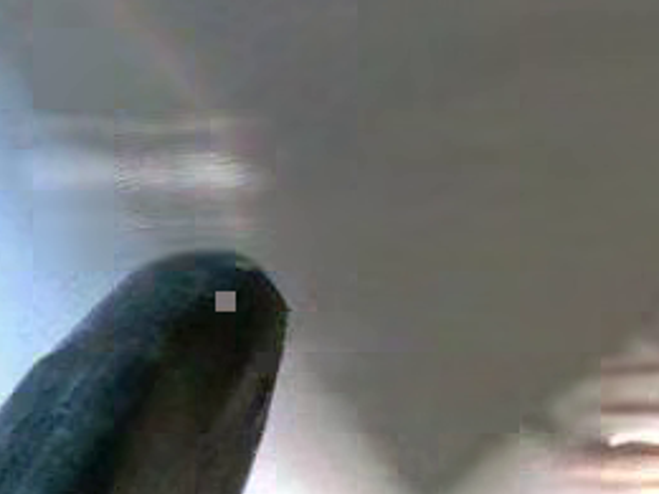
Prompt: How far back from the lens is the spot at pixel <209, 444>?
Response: about 89 millimetres

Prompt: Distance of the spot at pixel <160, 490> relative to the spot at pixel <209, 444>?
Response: about 12 millimetres

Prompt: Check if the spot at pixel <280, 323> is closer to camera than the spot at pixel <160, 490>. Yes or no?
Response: no

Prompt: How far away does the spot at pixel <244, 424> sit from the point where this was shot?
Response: about 100 millimetres

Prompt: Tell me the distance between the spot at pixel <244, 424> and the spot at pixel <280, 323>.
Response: about 13 millimetres

